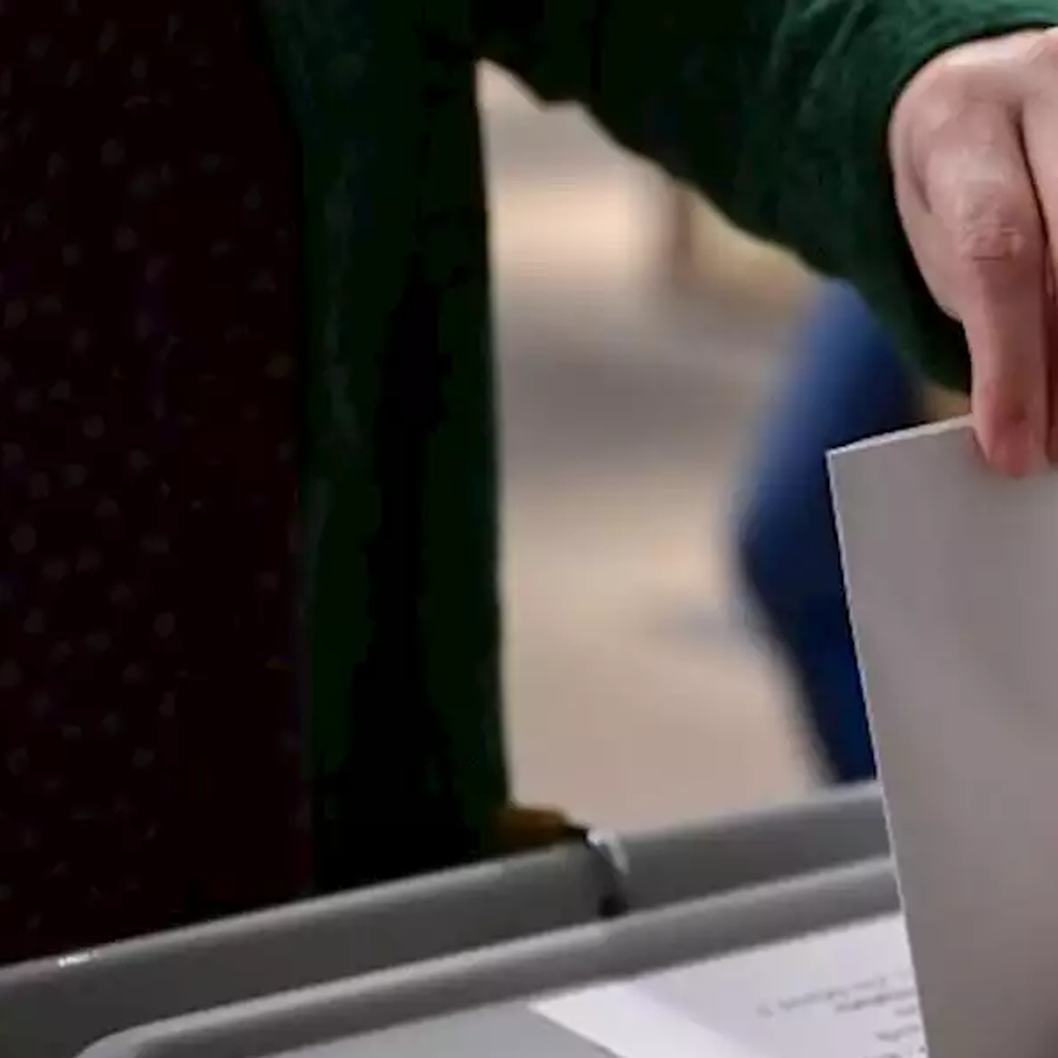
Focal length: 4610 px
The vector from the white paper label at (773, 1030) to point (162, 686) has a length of 0.22 metres.
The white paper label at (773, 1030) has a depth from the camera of 1.22 metres.
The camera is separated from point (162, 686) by 1.31 metres.
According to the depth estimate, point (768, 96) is 1.30 metres from the camera.
